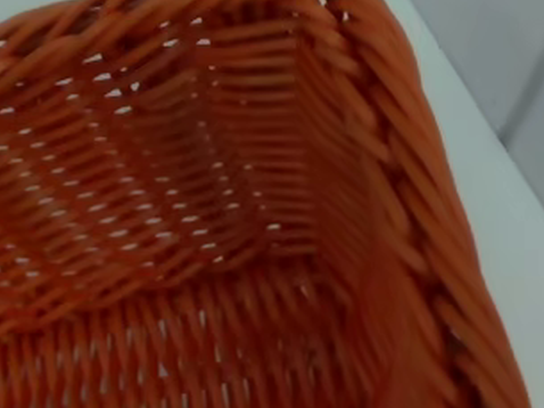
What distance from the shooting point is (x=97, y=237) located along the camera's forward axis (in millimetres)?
314

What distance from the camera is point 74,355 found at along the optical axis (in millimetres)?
326

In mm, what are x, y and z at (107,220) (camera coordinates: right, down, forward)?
(-47, 5, 309)

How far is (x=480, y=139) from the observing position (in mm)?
405

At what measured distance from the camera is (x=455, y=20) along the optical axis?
41.1 cm

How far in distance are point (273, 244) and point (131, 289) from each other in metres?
0.046

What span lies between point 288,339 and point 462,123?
128mm

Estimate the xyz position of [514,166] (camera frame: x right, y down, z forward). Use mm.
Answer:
(89, -14, 401)

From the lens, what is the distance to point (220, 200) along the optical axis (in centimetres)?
31.5

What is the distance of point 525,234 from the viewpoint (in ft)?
1.262

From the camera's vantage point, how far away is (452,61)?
42.2 centimetres

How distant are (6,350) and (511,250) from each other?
17.3cm

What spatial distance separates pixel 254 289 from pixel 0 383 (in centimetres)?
8.1

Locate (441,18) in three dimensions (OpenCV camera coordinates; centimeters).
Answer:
(6.6, -7.2, 42.1)

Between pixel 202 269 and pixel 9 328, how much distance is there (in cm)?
6.1

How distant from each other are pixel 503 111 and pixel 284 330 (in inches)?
5.08

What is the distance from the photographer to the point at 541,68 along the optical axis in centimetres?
36.8

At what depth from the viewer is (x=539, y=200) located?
15.45 inches
